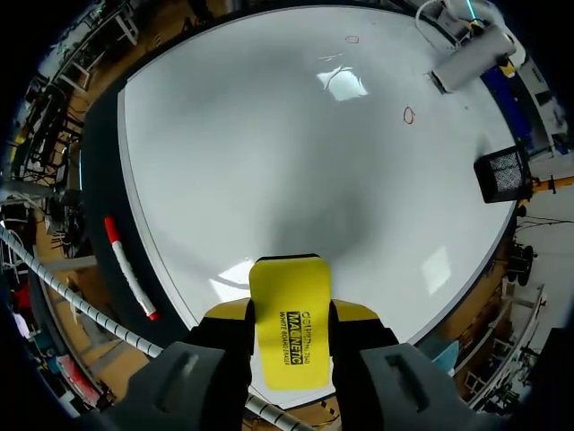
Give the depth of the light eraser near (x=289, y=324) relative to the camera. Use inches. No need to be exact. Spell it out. four inches
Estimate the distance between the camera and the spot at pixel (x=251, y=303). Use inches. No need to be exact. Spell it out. four inches
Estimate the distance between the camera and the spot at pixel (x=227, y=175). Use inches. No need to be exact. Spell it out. seven inches
